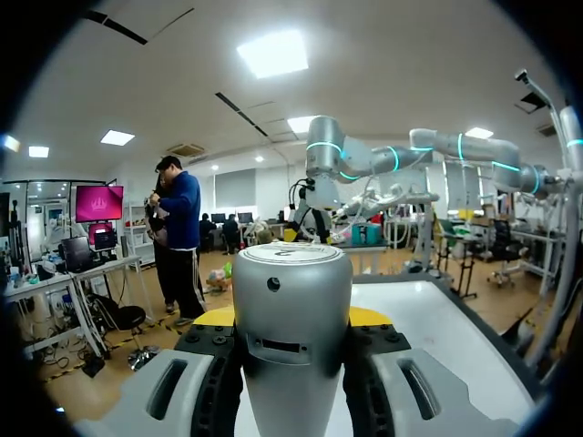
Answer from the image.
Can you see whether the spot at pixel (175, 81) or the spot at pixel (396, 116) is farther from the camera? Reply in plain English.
Of the spot at pixel (175, 81) and the spot at pixel (396, 116), the more remote from the camera is the spot at pixel (396, 116).
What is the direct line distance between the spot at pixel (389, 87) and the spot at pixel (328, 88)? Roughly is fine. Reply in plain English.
Straight-line distance, the spot at pixel (389, 87) to the spot at pixel (328, 88): 83 cm.
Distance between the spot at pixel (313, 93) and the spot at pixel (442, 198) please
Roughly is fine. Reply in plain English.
The spot at pixel (313, 93) and the spot at pixel (442, 198) are 424 cm apart.
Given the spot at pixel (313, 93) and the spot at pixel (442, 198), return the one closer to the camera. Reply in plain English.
Between the spot at pixel (313, 93) and the spot at pixel (442, 198), the one more in the foreground is the spot at pixel (313, 93).
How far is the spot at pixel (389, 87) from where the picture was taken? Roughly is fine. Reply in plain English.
The z-distance from the camera to the spot at pixel (389, 87) is 183 cm.
